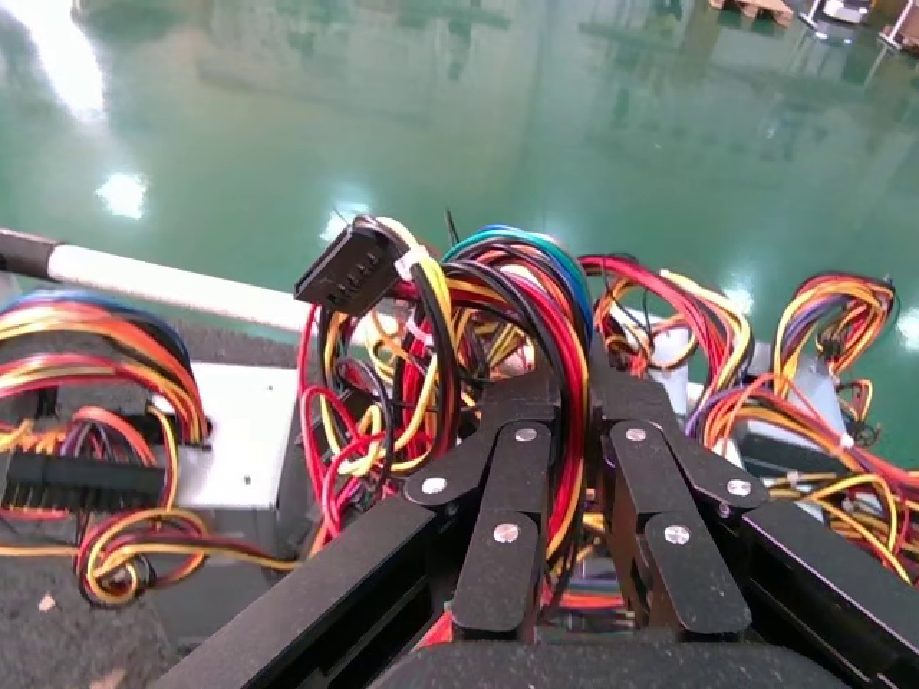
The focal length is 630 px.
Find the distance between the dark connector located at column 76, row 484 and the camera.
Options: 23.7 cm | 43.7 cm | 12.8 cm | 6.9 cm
23.7 cm
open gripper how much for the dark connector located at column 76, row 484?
2.1 cm
